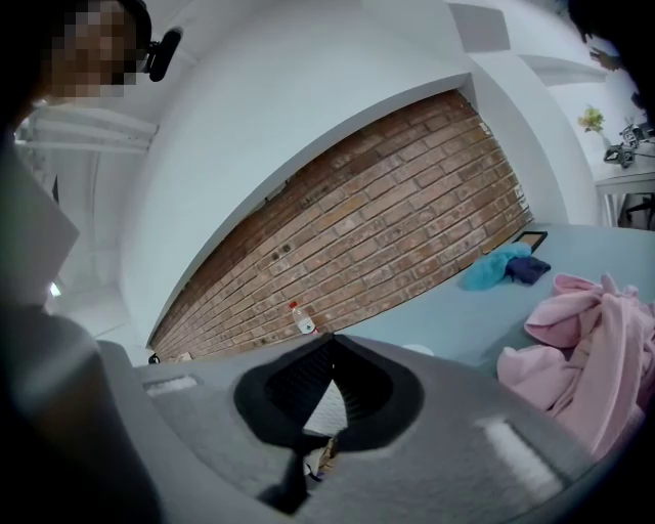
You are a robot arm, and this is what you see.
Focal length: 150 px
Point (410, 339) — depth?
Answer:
0.388 metres.
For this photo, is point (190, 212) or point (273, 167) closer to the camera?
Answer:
Point (273, 167).
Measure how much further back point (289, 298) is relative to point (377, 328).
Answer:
0.167 metres.
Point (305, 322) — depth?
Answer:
0.622 metres.
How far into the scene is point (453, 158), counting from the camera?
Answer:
0.438 metres.
